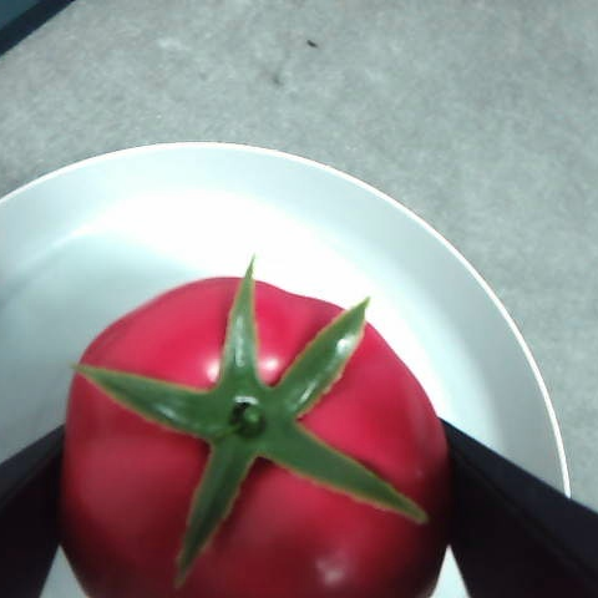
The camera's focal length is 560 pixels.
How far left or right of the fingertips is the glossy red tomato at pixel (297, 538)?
0.5 centimetres to the right
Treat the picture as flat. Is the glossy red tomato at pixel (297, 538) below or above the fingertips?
below
